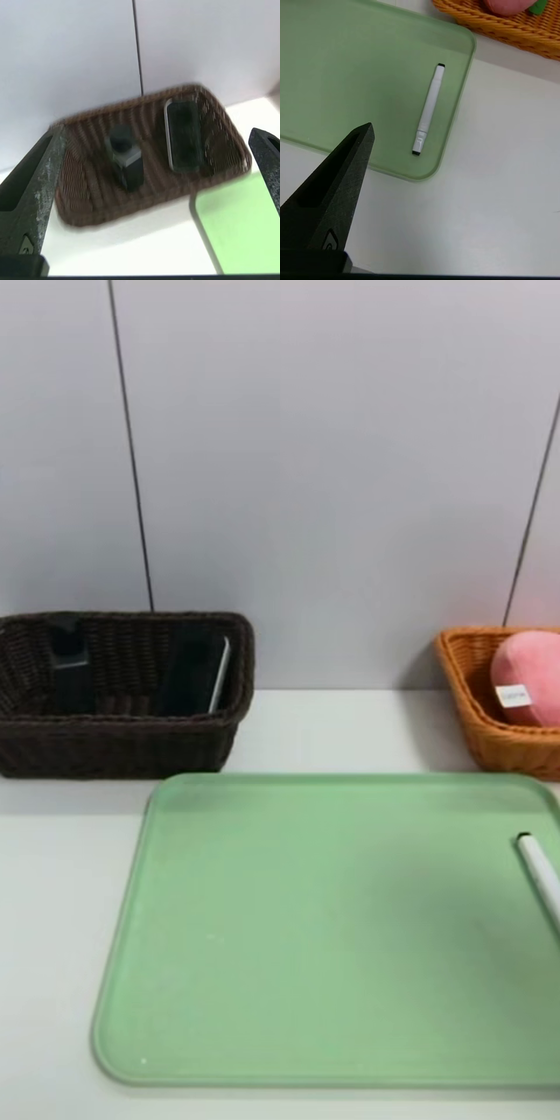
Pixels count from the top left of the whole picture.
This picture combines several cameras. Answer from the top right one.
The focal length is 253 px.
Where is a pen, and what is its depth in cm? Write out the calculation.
Position in the image: (428, 108)
Opposite edges: (415, 154), (442, 64)
Span in pixels = sqrt((442 - 415)^2 + (154 - 64)^2) = 94 px
True span: about 15.2 cm
Distance from the camera = focal length * true span / span in pixels = 253 * 15.2 / 94 = 40.9 cm
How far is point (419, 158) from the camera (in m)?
0.395
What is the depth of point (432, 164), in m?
0.394
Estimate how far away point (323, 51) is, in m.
0.418
